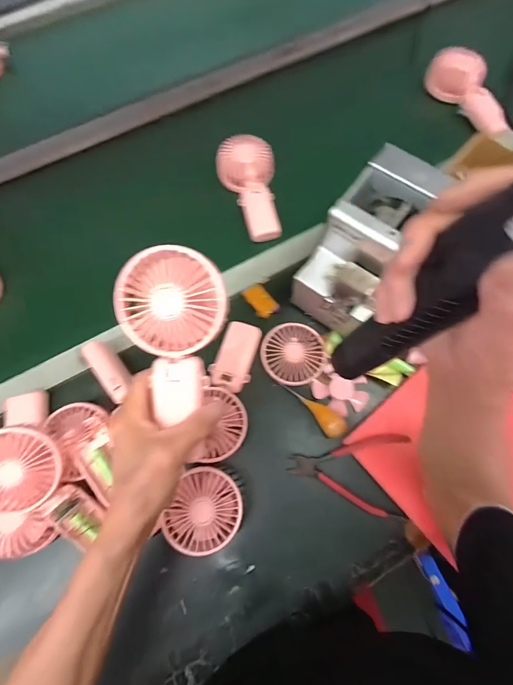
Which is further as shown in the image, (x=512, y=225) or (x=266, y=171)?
(x=266, y=171)

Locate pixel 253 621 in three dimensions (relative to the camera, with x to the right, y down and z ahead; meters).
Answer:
(-0.004, 0.308, 0.364)

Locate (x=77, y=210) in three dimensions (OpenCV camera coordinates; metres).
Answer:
(-0.370, -0.273, 0.681)

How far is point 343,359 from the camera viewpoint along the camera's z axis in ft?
0.90

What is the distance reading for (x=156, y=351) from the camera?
0.28 metres

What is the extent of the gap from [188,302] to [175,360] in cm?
5.4

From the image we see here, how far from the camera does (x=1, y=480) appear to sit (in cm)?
33.5

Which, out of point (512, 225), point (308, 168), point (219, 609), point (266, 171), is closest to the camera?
point (512, 225)

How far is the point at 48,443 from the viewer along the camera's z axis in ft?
1.13

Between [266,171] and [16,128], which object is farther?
[16,128]

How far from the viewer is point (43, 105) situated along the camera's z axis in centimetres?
85.7

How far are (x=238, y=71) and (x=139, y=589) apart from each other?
864 millimetres

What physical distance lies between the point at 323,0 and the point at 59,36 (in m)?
0.70

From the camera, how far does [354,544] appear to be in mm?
396

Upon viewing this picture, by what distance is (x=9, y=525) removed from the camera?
358mm

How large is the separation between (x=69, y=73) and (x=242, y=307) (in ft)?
2.94

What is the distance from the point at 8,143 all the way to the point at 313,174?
0.77 m

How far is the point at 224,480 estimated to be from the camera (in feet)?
1.24

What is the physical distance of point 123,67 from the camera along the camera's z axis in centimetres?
94.8

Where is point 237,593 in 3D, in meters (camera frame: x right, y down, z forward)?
(-0.021, 0.283, 0.372)

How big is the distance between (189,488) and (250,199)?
416mm

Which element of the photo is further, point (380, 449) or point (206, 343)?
point (380, 449)

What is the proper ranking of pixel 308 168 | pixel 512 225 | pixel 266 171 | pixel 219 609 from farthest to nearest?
1. pixel 308 168
2. pixel 266 171
3. pixel 219 609
4. pixel 512 225
